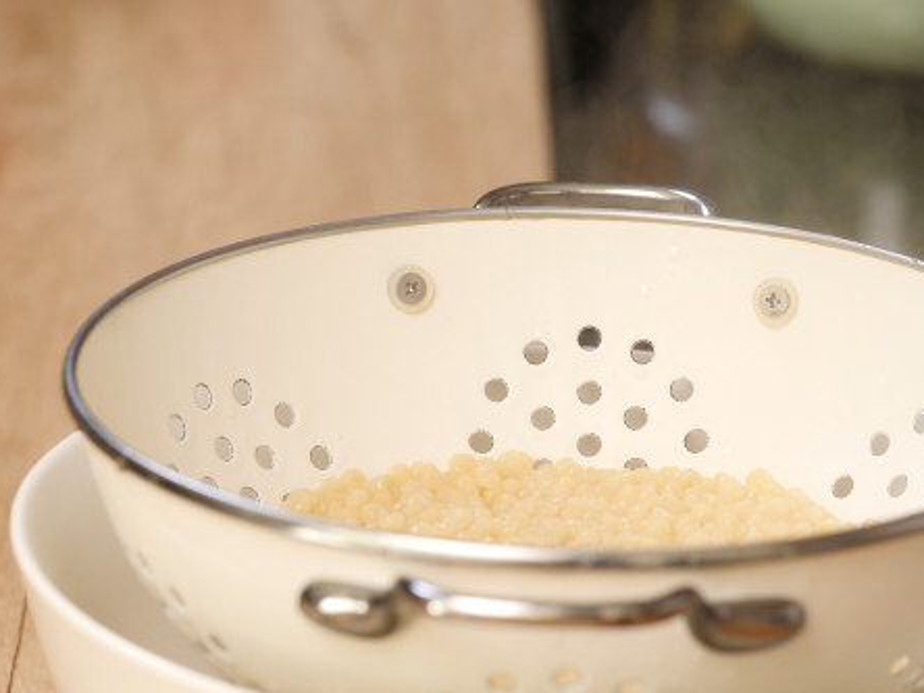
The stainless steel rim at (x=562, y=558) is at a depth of 506mm.
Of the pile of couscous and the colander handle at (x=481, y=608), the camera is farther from the pile of couscous.
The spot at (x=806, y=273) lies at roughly 690mm from the camera.
